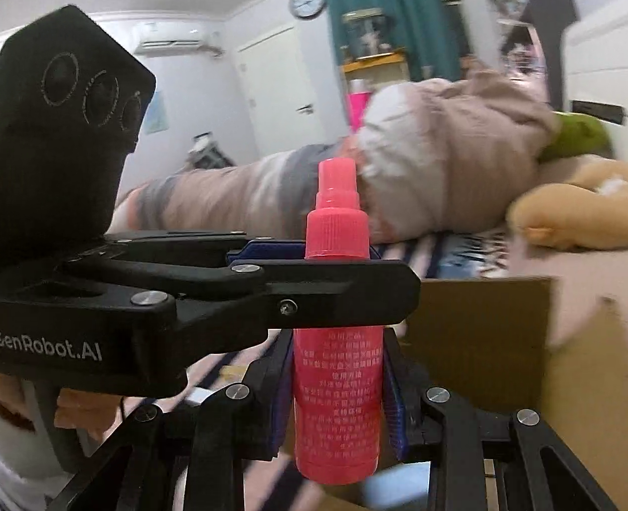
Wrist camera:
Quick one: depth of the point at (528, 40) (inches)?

About 48.0 inches

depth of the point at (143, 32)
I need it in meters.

About 1.982 meters

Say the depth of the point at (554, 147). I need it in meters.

About 0.548 meters

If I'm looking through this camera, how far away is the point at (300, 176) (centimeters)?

About 73.0 centimeters

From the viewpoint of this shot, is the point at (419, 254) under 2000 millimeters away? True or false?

True

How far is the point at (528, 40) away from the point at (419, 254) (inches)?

About 73.5 inches

